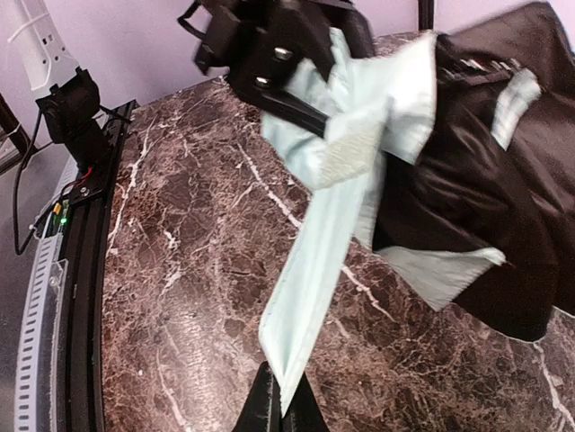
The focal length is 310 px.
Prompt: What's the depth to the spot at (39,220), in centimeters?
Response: Its depth is about 36.8 centimeters.

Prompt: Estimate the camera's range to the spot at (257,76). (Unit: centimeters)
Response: 13.9 centimeters or so.

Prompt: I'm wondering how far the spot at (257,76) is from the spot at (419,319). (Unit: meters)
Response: About 0.193 meters, straight-line.

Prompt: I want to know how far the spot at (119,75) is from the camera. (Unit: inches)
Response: It's 21.3 inches away.

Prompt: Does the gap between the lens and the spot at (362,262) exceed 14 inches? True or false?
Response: False.

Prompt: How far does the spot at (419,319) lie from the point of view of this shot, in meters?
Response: Approximately 0.202 meters.

